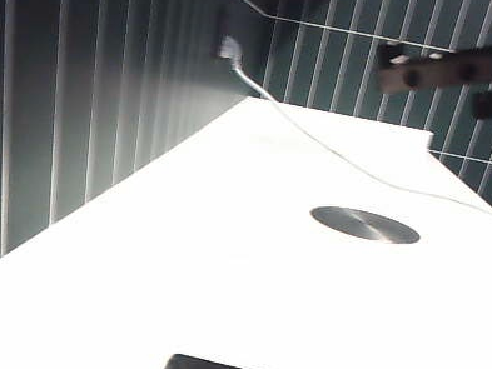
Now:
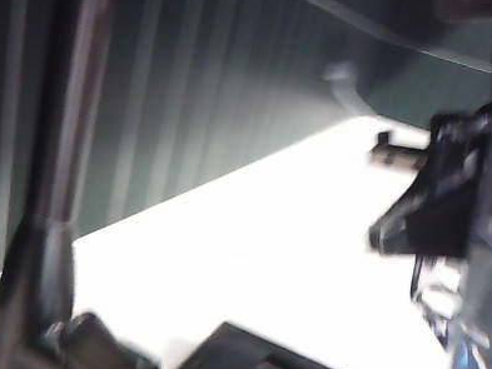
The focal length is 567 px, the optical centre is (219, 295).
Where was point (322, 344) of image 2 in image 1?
[294, 361]
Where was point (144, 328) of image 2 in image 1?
out of view
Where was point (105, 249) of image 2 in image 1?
out of view
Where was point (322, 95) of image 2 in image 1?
[215, 79]
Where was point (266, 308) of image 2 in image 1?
[216, 328]
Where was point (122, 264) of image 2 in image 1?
[24, 309]
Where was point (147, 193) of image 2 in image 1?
[40, 211]
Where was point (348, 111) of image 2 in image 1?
[237, 95]
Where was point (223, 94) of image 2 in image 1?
[113, 76]
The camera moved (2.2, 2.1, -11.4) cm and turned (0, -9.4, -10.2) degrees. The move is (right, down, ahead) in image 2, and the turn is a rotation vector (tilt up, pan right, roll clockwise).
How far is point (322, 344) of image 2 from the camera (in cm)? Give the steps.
In image 1: (294, 361)
Lens distortion: small
Without the rotation = (294, 361) rotated by (0, 9.4, 10.2) degrees = (378, 384)
Shift in x = 378 − 322 = 56 px
Pixels from centre = 378 − 219 = 159 px
Depth = (focal length × move right − pixels from centre × move ahead) ÷ shift = (567 × 2.2 − 159 × (-11.4)) ÷ 56 = (1247.4 − (-1812.6)) ÷ 56 = 3060 ÷ 56 = 54.6 cm
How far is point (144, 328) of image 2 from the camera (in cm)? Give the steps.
In image 1: out of view, so can't triangulate
Estimated depth ≈ 48.5 cm
